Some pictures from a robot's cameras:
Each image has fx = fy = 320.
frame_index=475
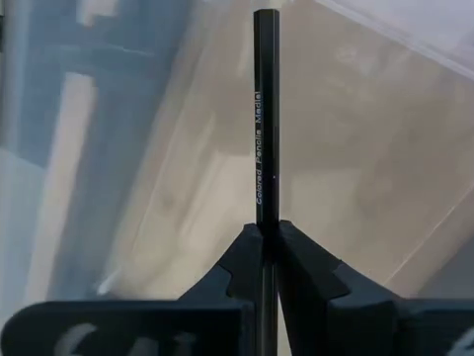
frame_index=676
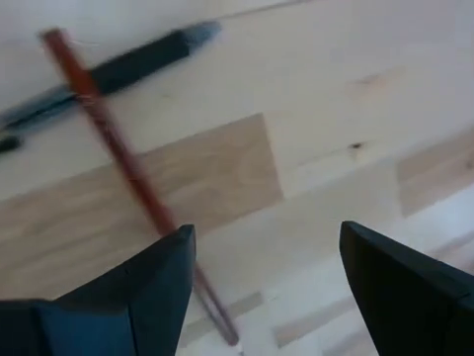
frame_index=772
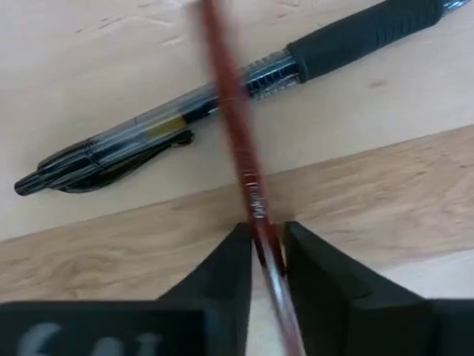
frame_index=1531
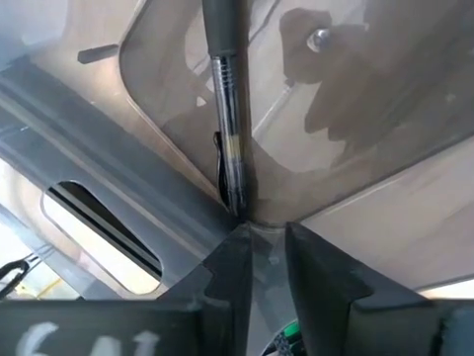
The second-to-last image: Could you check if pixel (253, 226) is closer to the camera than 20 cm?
Yes.

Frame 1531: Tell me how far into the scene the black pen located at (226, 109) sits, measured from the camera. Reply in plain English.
14.0 cm from the camera.

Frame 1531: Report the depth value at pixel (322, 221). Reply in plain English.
Roughly 15.9 cm.

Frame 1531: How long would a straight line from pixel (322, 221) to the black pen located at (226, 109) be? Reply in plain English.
Somewhere around 7.3 cm.

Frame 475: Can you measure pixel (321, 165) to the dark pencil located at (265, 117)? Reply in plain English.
They're about 5.4 cm apart.

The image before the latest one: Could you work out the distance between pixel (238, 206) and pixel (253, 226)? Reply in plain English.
I'd say 0.8 cm.

